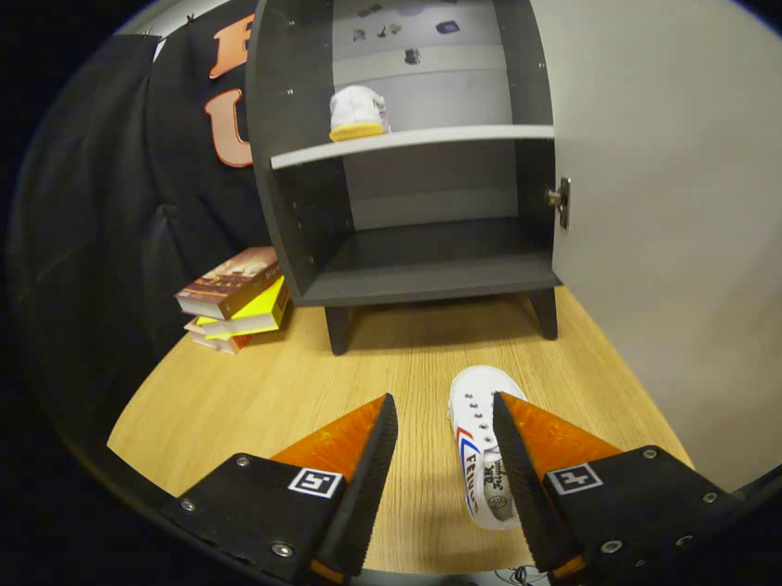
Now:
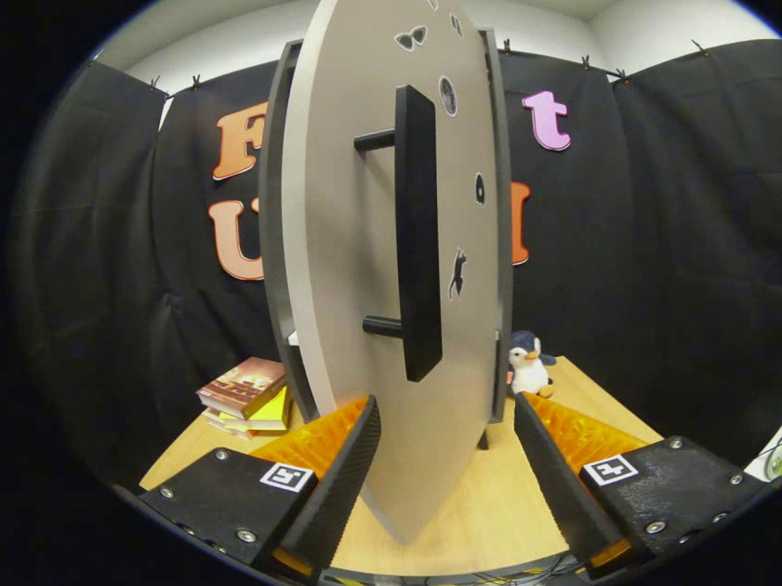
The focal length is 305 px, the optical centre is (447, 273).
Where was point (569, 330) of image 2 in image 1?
hidden
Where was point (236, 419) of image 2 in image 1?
[217, 322]
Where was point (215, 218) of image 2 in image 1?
[211, 112]
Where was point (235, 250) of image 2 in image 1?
[233, 137]
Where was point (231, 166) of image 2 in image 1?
[228, 63]
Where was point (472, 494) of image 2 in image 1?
hidden
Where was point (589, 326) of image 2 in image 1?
hidden
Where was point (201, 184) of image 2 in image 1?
[196, 87]
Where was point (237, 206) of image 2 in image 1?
[235, 93]
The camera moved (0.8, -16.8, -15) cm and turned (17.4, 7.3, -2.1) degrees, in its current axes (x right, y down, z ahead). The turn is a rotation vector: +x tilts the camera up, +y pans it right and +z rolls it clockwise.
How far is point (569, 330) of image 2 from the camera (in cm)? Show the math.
In image 1: hidden, so can't triangulate
Depth by eye ~ 101.4 cm
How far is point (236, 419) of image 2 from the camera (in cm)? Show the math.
In image 1: (217, 322)
Lens distortion: too large to triangulate
Depth by eye ~ 44.6 cm
